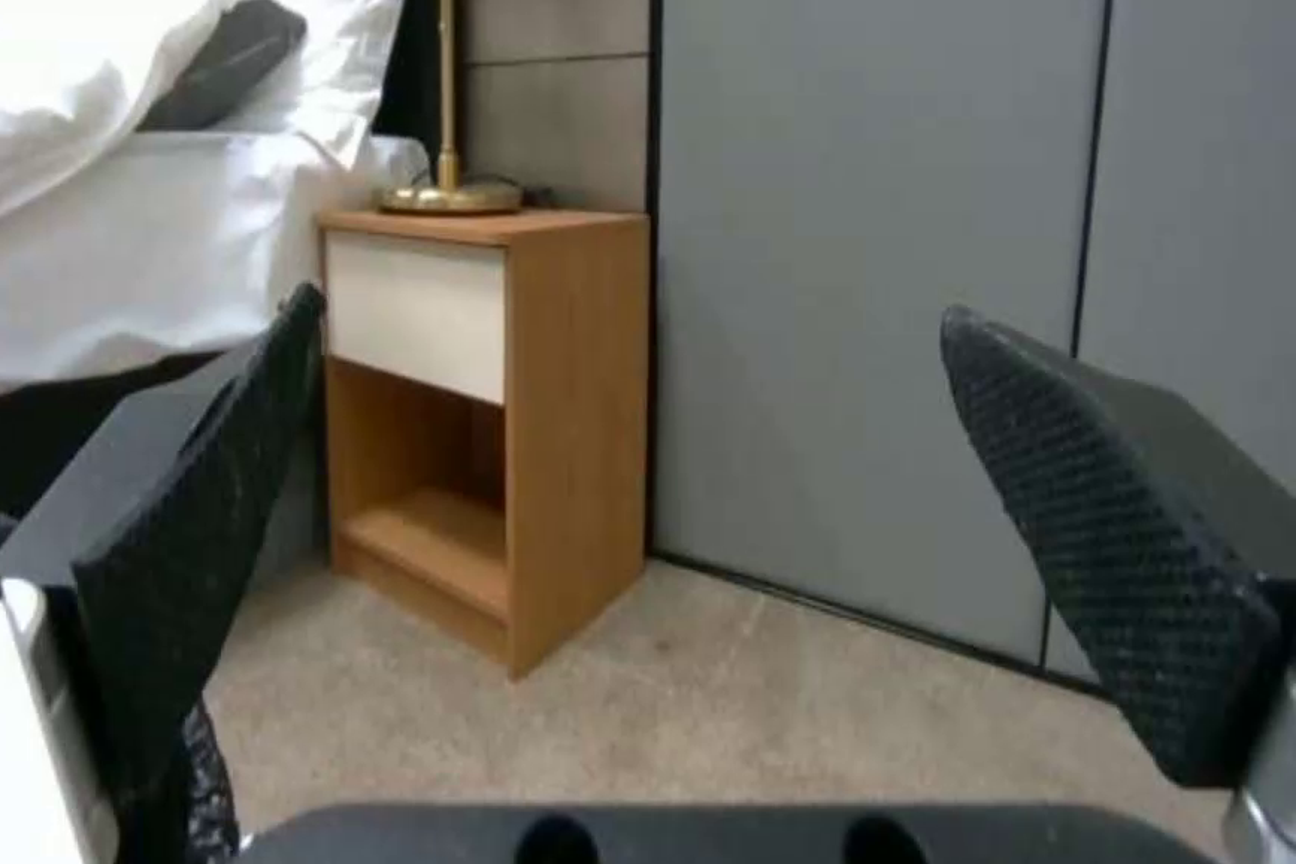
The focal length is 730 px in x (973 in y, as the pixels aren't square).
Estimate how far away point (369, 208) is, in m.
1.093
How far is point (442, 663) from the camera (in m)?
0.933
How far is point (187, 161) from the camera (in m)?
0.891
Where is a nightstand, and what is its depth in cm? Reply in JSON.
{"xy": [487, 337], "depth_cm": 87.4}
